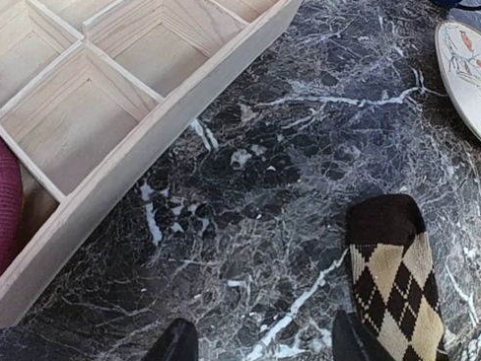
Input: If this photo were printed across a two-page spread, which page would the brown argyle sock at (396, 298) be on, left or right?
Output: right
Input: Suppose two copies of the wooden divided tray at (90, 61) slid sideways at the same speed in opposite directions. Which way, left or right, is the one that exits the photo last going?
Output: right
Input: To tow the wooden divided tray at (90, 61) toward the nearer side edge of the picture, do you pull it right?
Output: no
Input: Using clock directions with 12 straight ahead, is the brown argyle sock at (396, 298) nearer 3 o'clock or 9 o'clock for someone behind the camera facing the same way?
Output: 3 o'clock
